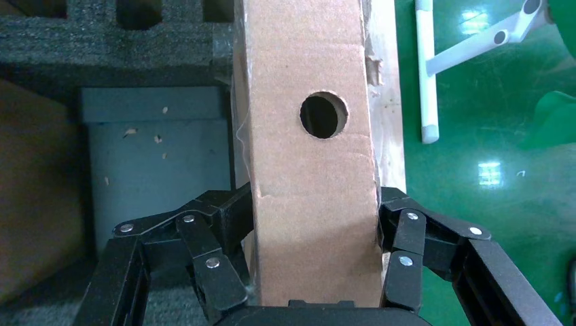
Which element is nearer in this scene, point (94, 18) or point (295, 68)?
point (295, 68)

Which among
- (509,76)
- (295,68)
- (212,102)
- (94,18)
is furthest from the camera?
(509,76)

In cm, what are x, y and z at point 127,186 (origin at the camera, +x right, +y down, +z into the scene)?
(-19.5, 2.4, 35.3)

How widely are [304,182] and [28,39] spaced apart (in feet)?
0.962

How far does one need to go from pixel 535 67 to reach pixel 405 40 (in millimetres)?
595

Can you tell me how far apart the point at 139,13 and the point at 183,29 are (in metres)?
0.062

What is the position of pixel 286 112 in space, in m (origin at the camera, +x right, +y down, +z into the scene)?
(-0.002, -0.022, 0.122)

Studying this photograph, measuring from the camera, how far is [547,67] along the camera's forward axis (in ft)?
3.906

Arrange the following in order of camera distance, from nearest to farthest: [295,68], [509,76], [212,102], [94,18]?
1. [295,68]
2. [94,18]
3. [212,102]
4. [509,76]

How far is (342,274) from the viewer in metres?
0.124

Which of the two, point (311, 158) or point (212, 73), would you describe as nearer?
point (311, 158)

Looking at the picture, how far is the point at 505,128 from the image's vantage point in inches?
46.31

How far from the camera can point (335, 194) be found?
124 millimetres

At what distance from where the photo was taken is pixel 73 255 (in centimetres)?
36.9

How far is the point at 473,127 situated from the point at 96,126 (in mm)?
1244

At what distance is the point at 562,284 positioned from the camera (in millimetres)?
1283

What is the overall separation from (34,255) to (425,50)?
3.863ft

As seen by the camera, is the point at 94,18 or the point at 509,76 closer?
the point at 94,18

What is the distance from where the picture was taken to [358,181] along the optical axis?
0.410ft

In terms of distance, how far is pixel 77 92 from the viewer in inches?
12.85

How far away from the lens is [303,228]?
122mm

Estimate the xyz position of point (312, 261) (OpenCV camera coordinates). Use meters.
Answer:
(0.009, 0.039, 0.122)

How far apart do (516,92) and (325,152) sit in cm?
141.2
